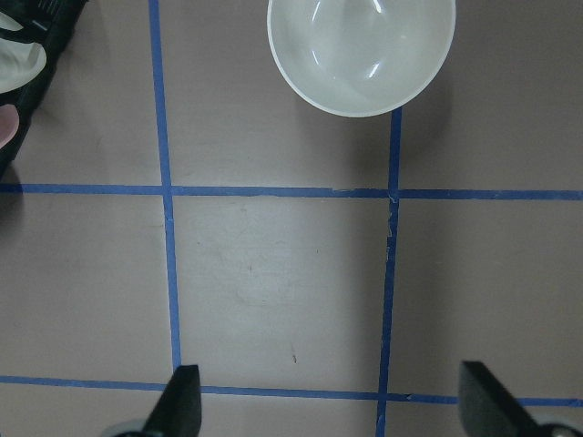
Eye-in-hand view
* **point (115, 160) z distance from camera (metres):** 0.443
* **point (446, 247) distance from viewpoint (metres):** 0.443
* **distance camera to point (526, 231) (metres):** 0.435
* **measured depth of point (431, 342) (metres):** 0.468
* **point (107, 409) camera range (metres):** 0.510
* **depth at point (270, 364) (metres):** 0.484
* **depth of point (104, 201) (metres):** 0.453
